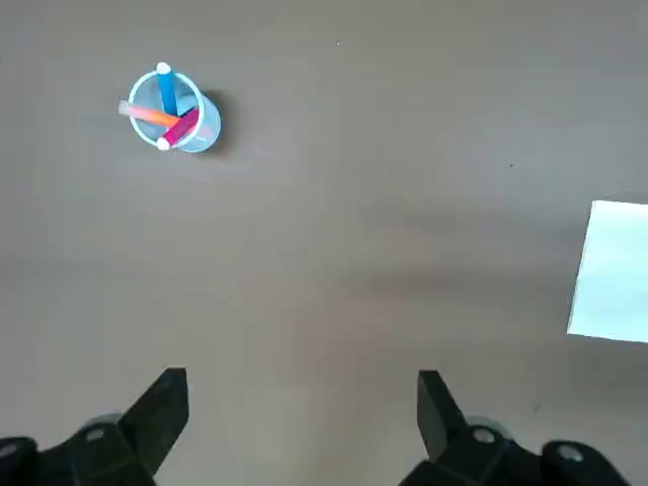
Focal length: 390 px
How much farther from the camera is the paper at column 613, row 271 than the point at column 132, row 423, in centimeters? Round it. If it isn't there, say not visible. 49 centimeters.
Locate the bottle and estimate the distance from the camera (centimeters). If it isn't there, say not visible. not visible
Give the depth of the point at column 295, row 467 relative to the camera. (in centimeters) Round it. 66 centimeters.
